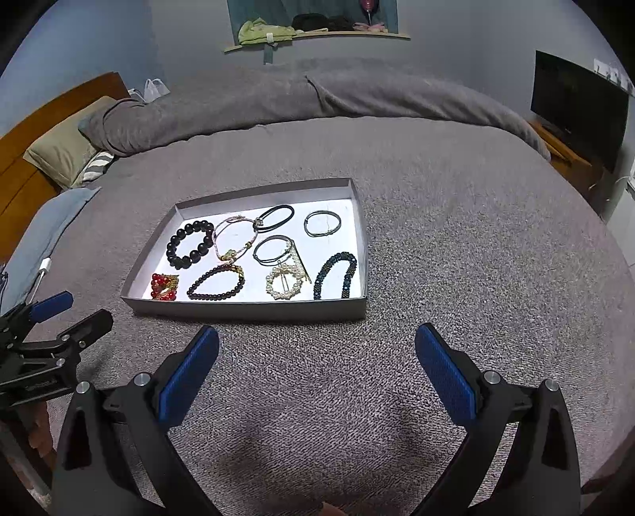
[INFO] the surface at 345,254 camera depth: 266 millimetres
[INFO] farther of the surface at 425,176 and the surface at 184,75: The surface at 184,75
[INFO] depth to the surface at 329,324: 217 millimetres
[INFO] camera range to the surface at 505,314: 187 millimetres
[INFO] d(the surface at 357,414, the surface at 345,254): 165 millimetres
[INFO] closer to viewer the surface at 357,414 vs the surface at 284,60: The surface at 357,414
